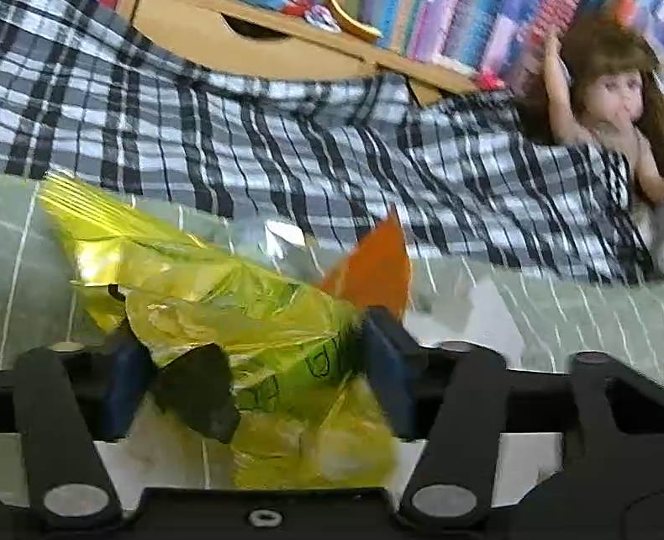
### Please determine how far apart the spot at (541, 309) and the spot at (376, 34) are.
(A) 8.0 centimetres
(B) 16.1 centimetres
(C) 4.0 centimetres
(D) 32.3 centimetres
(D)

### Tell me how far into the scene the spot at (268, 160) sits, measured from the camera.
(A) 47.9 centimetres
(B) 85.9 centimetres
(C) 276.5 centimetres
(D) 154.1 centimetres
(A)

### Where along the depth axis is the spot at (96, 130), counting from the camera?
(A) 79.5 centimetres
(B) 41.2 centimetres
(B)

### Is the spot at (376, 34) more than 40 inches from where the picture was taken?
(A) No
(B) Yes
(A)

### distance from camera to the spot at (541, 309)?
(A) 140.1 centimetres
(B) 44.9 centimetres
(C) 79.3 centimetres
(B)

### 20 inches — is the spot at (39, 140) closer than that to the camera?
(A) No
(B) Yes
(B)

